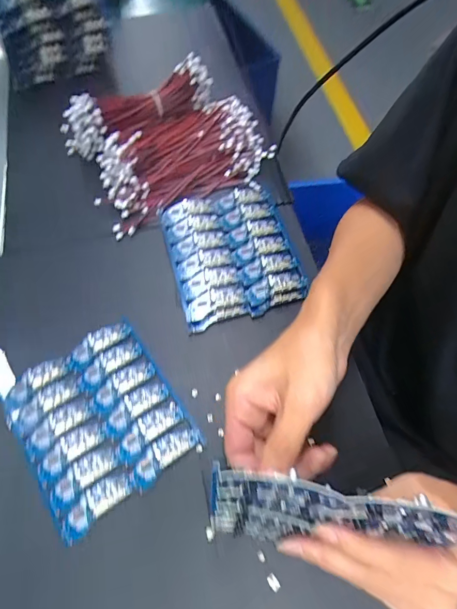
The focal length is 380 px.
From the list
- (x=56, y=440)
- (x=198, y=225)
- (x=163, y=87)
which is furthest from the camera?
(x=163, y=87)

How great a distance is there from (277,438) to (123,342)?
0.699 ft

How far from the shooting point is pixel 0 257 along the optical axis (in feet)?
1.439

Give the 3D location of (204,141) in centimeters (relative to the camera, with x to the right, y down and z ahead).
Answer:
(-3.1, -21.2, 48.8)

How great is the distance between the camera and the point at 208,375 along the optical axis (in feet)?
1.713

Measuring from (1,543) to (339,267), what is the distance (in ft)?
1.242

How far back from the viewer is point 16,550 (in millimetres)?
328

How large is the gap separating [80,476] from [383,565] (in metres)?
0.244

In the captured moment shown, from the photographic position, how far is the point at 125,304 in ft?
1.596

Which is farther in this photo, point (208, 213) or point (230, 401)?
point (208, 213)

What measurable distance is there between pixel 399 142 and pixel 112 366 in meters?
0.335

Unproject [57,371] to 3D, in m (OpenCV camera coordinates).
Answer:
(-0.169, 0.066, 0.370)

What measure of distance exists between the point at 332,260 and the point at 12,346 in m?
0.385

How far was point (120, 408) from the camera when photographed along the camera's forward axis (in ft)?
1.164

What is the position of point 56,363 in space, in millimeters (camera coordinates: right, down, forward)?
(-171, 59, 373)

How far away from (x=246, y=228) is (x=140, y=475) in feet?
0.930

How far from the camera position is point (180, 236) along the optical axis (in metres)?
0.440

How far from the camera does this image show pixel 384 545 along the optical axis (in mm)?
209

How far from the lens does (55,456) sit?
1.095 feet

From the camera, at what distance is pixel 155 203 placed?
0.470 metres

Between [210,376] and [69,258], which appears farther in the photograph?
[210,376]

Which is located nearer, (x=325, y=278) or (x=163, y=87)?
(x=325, y=278)

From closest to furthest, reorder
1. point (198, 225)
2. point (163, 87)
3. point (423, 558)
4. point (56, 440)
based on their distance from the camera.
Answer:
point (423, 558), point (56, 440), point (198, 225), point (163, 87)
